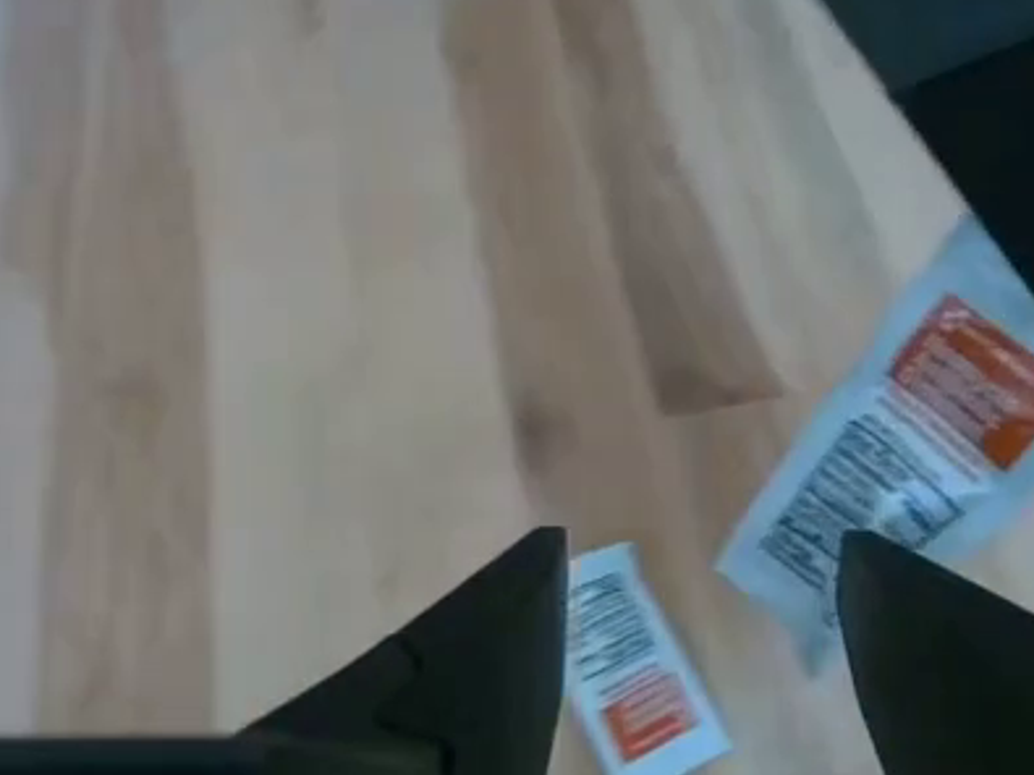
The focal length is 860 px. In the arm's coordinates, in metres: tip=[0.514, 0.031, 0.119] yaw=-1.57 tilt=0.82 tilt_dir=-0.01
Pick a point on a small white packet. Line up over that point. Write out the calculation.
Small white packet: pixel (632, 679)
Where the gripper would land: (661, 702)
Offset right in the image ≈ -0.008 m
Offset up in the image ≈ 0.005 m
Image right, in the arm's axes = (cos(yaw), sin(yaw)) = (cos(-1.57), sin(-1.57)) = (0.001, -1.000)
Image up, in the arm's axes = (-sin(yaw), cos(yaw)) = (1.000, 0.001)
Move = offset right × image right + offset up × image up = -0.008 × (0.001, -1.000) + 0.005 × (1.000, 0.001) = (0.005, 0.008) m
Goal = tip + move = (0.514, 0.031) + (0.005, 0.008) = (0.519, 0.039) m
Length of the move = √(0.005² + 0.008²) = 0.009 m
Lined up before moving (within 0.02 m)? 0.009 < 0.02, so yes
